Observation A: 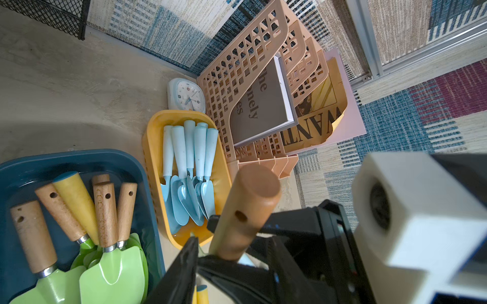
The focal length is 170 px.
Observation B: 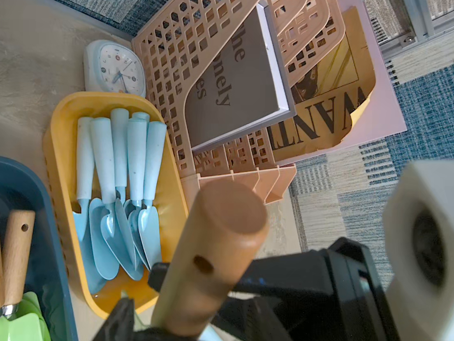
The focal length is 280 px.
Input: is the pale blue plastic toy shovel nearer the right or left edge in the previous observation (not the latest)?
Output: left
